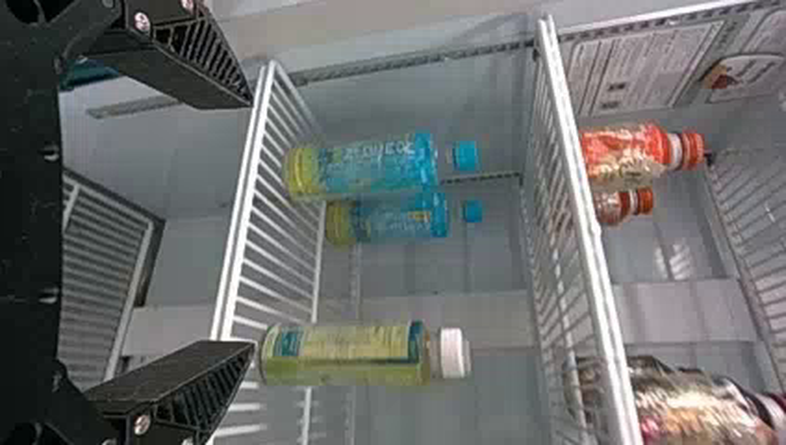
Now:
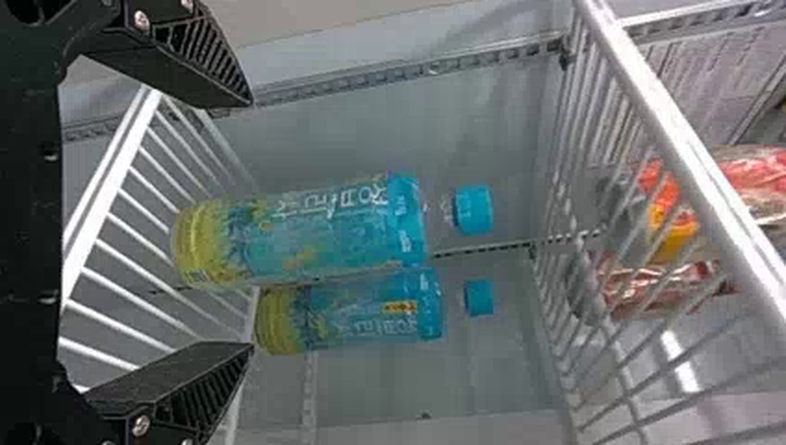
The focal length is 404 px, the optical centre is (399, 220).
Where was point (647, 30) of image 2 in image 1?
[594, 33]
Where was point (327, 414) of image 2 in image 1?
[367, 288]
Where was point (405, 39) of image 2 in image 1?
[427, 39]
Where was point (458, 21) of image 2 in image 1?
[463, 28]
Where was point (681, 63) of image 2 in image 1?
[623, 52]
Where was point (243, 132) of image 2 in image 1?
[316, 96]
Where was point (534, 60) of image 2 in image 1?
[516, 51]
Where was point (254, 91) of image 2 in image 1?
[325, 70]
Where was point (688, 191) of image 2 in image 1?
[561, 159]
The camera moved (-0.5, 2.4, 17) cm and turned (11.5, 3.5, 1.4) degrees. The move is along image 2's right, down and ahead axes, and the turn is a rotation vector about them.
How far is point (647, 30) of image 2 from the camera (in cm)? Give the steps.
Same point in image 1: (594, 33)
Lens distortion: small
Without the rotation = (594, 33) rotated by (-11.5, -3.5, -1.4) degrees = (549, 124)
Shift in x = 549 - 647 = -98 px
Pixels from centre = 549 - 399 = 150 px
Depth = (focal length × move right - pixels from centre × move ahead) / shift = (404 × (-0.5) - 150 × 17) / (-98) = (-202 - 2550) / (-98) = -2752 / (-98) = 28.1 cm
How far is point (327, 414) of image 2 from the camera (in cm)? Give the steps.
Same point in image 1: (367, 288)
Lens distortion: small
Without the rotation = (367, 288) rotated by (-11.5, -3.5, -1.4) degrees = (342, 377)
Shift in y = 377 - 414 = -37 px
Pixels from centre = 377 - 220 = 157 px
Depth = (focal length × move down - pixels from centre × move ahead) / shift = (404 × 2.4 - 157 × 17) / (-37) = (969.6 - 2669) / (-37) = -1699.4 / (-37) = 45.9 cm
